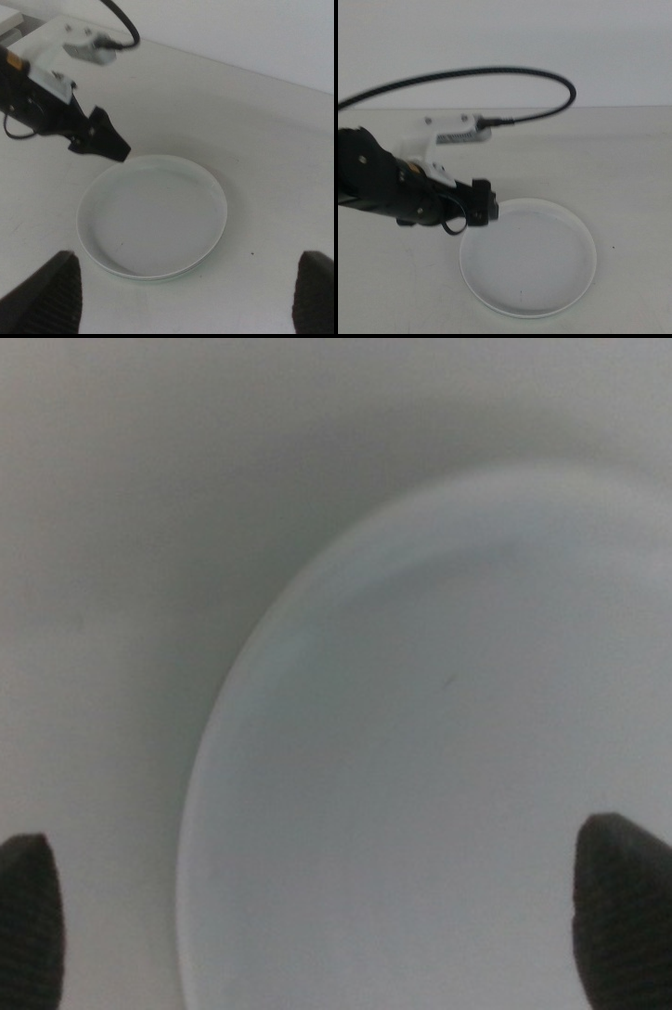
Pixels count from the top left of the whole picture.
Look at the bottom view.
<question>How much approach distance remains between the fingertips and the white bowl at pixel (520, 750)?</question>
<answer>10cm</answer>
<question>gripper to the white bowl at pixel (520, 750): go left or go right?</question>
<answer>right</answer>
